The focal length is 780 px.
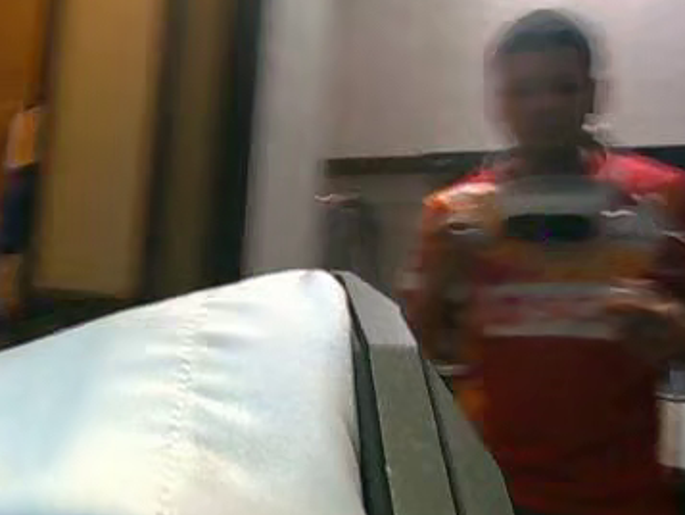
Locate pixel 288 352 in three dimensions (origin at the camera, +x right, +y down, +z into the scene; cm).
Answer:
(-0.6, 1.0, 8.6)

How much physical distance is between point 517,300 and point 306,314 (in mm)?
1141

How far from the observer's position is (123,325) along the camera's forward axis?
0.292 ft

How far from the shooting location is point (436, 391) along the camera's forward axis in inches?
3.46

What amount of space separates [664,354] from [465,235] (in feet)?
1.03

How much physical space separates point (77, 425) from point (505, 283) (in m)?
1.17

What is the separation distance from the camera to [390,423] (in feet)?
0.26

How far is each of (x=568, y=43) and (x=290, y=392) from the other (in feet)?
3.90

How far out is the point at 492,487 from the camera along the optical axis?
0.08 metres

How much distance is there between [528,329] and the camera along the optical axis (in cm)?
119.4

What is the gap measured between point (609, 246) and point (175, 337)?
1157mm

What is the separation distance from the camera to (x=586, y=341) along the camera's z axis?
116.5cm

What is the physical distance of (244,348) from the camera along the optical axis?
0.278 feet

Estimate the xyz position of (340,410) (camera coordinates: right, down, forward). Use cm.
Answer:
(0.0, 1.5, 8.1)

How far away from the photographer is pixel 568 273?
3.870 ft

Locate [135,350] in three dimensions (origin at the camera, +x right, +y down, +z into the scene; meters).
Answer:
(-0.023, 0.010, 0.084)

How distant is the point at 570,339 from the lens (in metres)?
1.17
